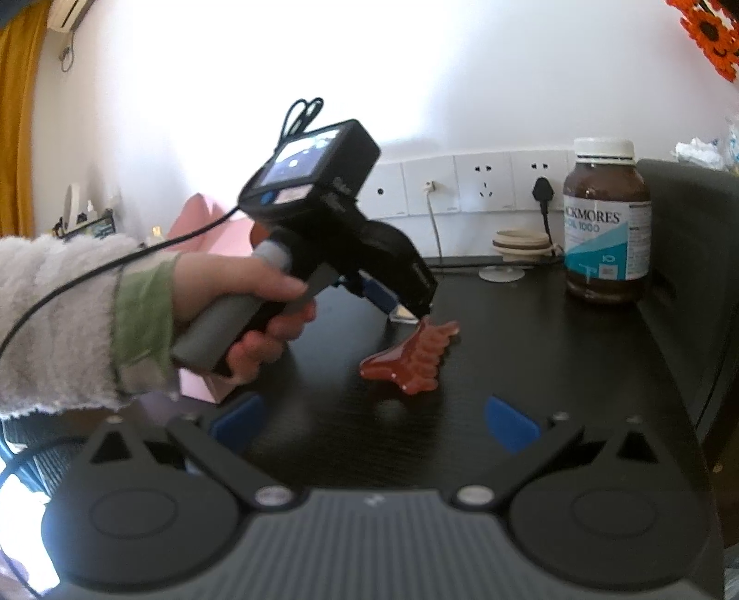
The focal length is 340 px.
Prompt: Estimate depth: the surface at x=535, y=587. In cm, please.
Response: 3.3cm

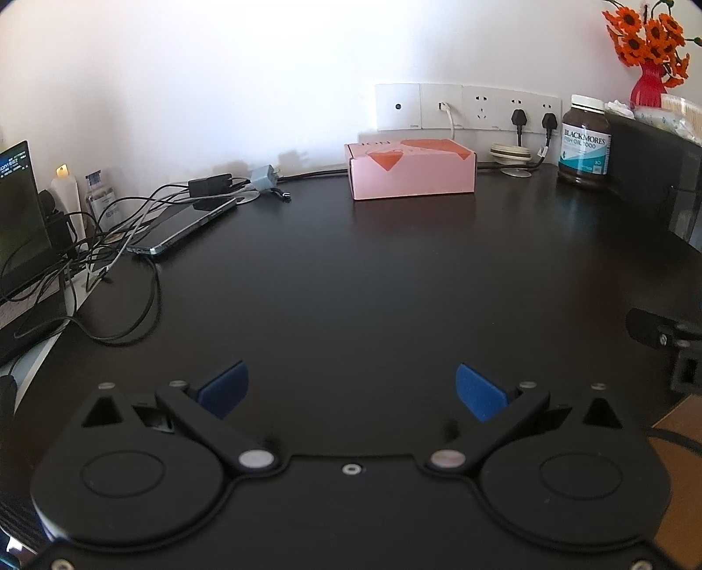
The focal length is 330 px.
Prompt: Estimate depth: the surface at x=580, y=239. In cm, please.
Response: 30.6cm

